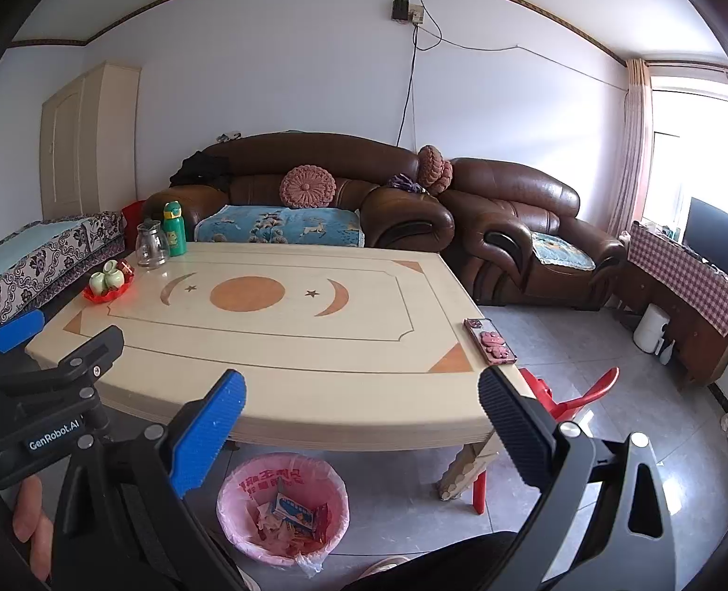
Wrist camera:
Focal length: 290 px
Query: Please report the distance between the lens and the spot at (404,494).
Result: 701 mm
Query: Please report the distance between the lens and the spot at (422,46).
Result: 1607 mm
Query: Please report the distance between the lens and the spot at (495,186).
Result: 1913 mm
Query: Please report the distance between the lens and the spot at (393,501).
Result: 679 mm
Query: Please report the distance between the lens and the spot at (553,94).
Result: 1715 mm
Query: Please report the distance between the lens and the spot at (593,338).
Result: 1500 mm
